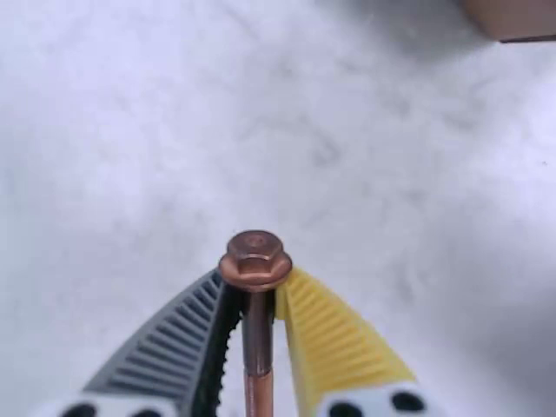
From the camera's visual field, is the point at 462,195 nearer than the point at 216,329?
No

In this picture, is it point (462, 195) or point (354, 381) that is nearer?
point (354, 381)

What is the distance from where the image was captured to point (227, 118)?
166mm

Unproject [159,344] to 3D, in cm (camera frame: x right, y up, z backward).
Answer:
(-2.7, -3.0, -8.9)

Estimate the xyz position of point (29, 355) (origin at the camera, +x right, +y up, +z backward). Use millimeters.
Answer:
(-140, -81, -219)

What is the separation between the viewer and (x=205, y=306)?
0.105m

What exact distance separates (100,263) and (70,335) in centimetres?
5.0

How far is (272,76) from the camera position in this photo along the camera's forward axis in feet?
0.521

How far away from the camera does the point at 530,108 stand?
158 mm

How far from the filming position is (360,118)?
0.535ft

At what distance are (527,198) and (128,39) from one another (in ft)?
0.592

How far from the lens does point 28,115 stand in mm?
172

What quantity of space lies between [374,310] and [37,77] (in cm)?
18.6

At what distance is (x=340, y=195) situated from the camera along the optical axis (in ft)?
0.577

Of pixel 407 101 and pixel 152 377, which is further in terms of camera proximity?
pixel 407 101

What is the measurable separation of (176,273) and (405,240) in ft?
0.366

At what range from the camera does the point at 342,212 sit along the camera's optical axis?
7.02 inches

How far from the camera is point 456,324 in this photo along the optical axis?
0.644 feet

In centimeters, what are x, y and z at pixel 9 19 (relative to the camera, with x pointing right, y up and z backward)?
(-11.0, 7.8, -15.8)

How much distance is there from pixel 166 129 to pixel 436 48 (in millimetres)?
114

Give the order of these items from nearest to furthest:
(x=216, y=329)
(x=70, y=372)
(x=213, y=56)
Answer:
(x=216, y=329) < (x=213, y=56) < (x=70, y=372)

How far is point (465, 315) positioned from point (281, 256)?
0.128 m

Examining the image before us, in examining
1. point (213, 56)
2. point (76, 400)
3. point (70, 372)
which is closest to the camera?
point (76, 400)
